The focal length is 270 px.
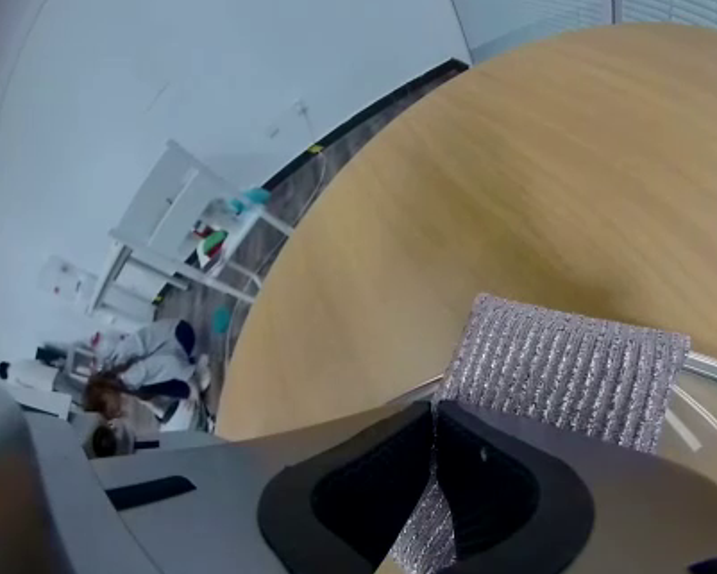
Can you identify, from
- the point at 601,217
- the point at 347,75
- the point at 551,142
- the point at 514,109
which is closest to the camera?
the point at 601,217

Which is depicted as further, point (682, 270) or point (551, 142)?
point (551, 142)

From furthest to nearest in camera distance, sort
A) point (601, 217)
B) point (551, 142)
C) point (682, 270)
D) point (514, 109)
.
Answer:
point (514, 109), point (551, 142), point (601, 217), point (682, 270)

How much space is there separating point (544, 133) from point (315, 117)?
75.12 inches

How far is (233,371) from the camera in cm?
25.3

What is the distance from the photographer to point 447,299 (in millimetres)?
155

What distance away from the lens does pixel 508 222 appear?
0.149 metres

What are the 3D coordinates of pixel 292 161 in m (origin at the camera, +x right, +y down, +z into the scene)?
(-0.519, -0.910, 1.937)

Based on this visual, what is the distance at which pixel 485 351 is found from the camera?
108mm

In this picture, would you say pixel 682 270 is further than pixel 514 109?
No

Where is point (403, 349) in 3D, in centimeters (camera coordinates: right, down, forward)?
(2.6, 3.8, 16.0)

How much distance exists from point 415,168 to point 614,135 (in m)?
0.164

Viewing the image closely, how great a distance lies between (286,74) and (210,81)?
1.567 ft

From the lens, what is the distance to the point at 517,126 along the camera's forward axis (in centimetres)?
17.5

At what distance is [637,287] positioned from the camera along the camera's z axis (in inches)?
3.60

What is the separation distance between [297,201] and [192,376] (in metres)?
1.293

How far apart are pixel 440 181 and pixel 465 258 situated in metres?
0.076

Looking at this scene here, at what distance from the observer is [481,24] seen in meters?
0.876

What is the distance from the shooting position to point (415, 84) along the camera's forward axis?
156.4 cm

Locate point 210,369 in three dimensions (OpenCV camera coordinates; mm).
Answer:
(-954, 515, 1683)

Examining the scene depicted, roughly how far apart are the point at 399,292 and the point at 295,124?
195.4 cm

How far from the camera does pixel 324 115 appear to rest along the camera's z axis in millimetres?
1696

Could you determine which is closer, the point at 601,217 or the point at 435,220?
the point at 601,217
